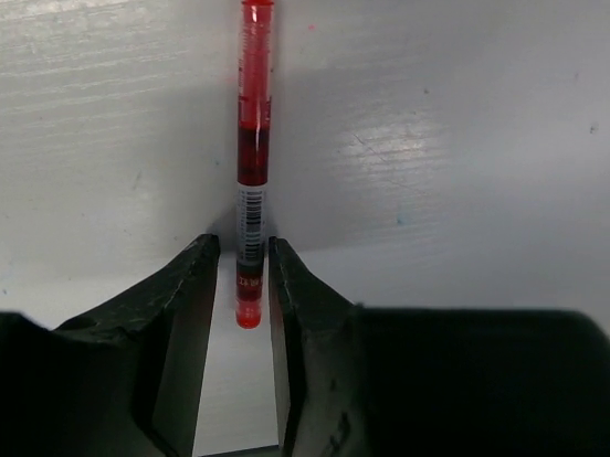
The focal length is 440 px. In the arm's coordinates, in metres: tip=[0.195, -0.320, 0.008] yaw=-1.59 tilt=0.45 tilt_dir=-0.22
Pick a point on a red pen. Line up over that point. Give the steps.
Red pen: at (258, 4)
Spot straight below the gripper: (238, 244)
Error right in the image ~ 0.007 m
Error up in the image ~ 0.076 m
Image right, in the arm's axes = (cos(yaw), sin(yaw)) = (cos(-1.59), sin(-1.59)) = (-0.019, -1.000)
Image up, in the arm's axes = (-sin(yaw), cos(yaw)) = (1.000, -0.019)
Move = error right * image right + error up * image up = 0.007 * (-0.019, -1.000) + 0.076 * (1.000, -0.019) = (0.076, -0.008) m
Target = tip + move = (0.195, -0.320) + (0.076, -0.008) = (0.271, -0.328) m
Length of the move = sqrt(0.076**2 + (-0.008)**2) = 0.076 m
Lined up before moving (within 0.02 m)? 0.076 >= 0.02, so no
